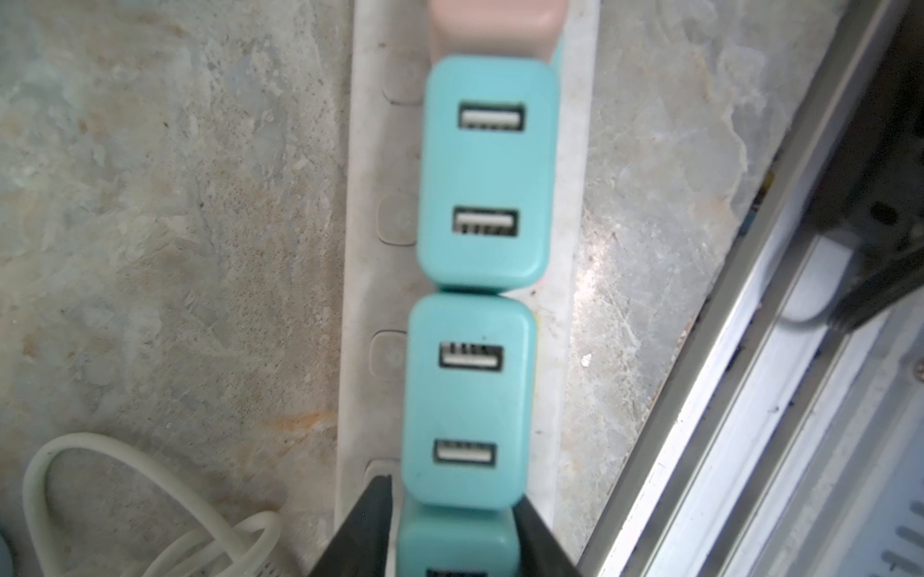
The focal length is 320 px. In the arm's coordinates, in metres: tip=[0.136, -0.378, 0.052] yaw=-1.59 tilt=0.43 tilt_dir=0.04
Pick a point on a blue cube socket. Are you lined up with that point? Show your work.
Blue cube socket: pixel (492, 97)
Where the gripper would land: (446, 427)
Error right in the picture ≈ 0.010 m
Error up in the picture ≈ 0.088 m
Picture right, in the arm's axes = (cos(yaw), sin(yaw)) = (cos(-1.59), sin(-1.59)) = (-0.019, -1.000)
Picture up, in the arm's axes = (-sin(yaw), cos(yaw)) = (1.000, -0.019)
Move = error right · picture right + error up · picture up = 0.010 · (-0.019, -1.000) + 0.088 · (1.000, -0.019) = (0.088, -0.012) m
Target = tip + move = (0.136, -0.378) + (0.088, -0.012) = (0.224, -0.390) m
Length of the move = √(0.088² + (-0.012)²) = 0.089 m
Lined up (within 0.02 m)? 0.089 ≥ 0.02, so no
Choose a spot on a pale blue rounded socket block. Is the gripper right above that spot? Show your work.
Pale blue rounded socket block: pixel (467, 399)
Where the gripper would land: (446, 427)
Error right in the picture ≈ 0.006 m
Error up in the picture ≈ 0.035 m
Picture right, in the arm's axes = (cos(yaw), sin(yaw)) = (cos(-1.59), sin(-1.59)) = (-0.019, -1.000)
Picture up, in the arm's axes = (-sin(yaw), cos(yaw)) = (1.000, -0.019)
Move = error right · picture right + error up · picture up = 0.006 · (-0.019, -1.000) + 0.035 · (1.000, -0.019) = (0.035, -0.007) m
Target = tip + move = (0.136, -0.378) + (0.035, -0.007) = (0.171, -0.385) m
Length of the move = √(0.035² + (-0.007)²) = 0.036 m
Lined up (within 0.02 m)? 0.036 ≥ 0.02, so no
